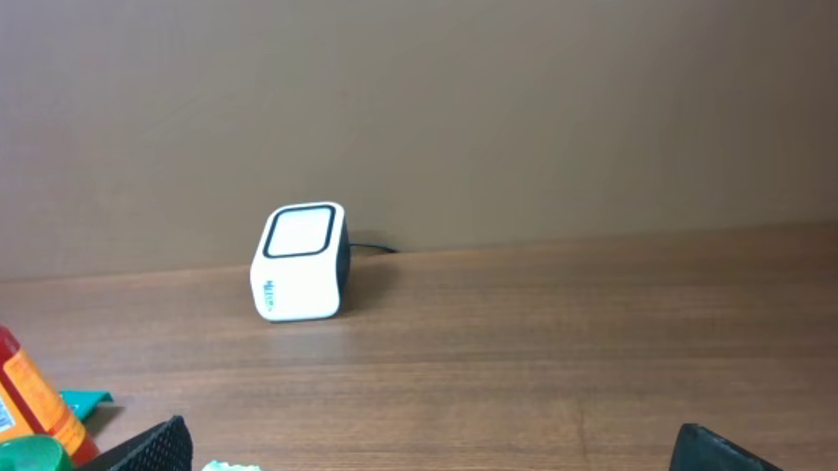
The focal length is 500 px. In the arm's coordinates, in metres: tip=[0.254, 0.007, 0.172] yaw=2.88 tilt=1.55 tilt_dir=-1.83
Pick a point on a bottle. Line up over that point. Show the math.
Bottle: pixel (3, 405)
Where the gripper would land: below the image
Gap right in the image ≈ -0.246 m
Gap up in the image ≈ 0.137 m
Image right, in the arm's axes = (cos(yaw), sin(yaw)) = (cos(2.88), sin(2.88)) = (-0.966, 0.259)
Image up, in the arm's axes = (-sin(yaw), cos(yaw)) = (-0.259, -0.966)
Move = gap right × image right + gap up × image up = -0.246 × (-0.966, 0.259) + 0.137 × (-0.259, -0.966) = (0.202, -0.196) m
Target = tip + move = (0.254, 0.007) + (0.202, -0.196) = (0.456, -0.189) m
Length of the move = √(0.202² + (-0.196)²) = 0.281 m
Lined up before moving (within 0.02 m)? 0.281 ≥ 0.02, so no
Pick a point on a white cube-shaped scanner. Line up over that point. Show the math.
White cube-shaped scanner: pixel (301, 264)
Where the gripper would land: below the image
Gap right in the image ≈ -0.146 m
Gap up in the image ≈ 0.377 m
Image right, in the arm's axes = (cos(yaw), sin(yaw)) = (cos(2.88), sin(2.88)) = (-0.966, 0.259)
Image up, in the arm's axes = (-sin(yaw), cos(yaw)) = (-0.259, -0.966)
Move = gap right × image right + gap up × image up = -0.146 × (-0.966, 0.259) + 0.377 × (-0.259, -0.966) = (0.043, -0.402) m
Target = tip + move = (0.254, 0.007) + (0.043, -0.402) = (0.297, -0.395) m
Length of the move = √(0.043² + (-0.402)²) = 0.404 m
Lined up before moving (within 0.02 m)? 0.404 ≥ 0.02, so no
